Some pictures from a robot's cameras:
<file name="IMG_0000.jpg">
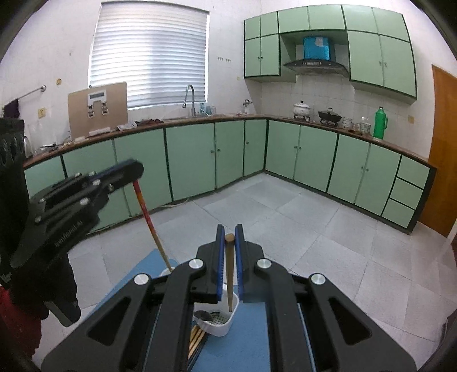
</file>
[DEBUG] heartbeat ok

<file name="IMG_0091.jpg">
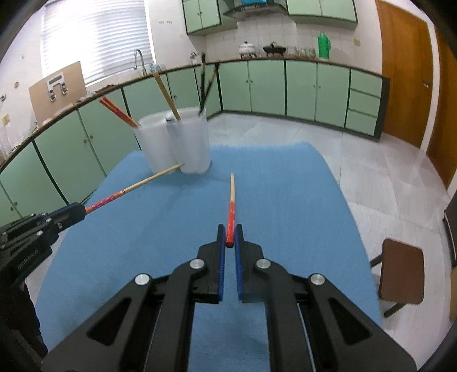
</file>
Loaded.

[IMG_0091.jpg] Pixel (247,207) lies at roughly 27.7 cm from the camera.
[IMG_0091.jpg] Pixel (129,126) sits 128.3 cm from the camera.
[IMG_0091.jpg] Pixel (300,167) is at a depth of 34.2 cm.
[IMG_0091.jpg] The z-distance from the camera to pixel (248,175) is 33.8 cm.
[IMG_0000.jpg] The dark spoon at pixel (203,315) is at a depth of 21.9 cm.
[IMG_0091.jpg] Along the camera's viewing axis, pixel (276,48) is 154.4 cm out.
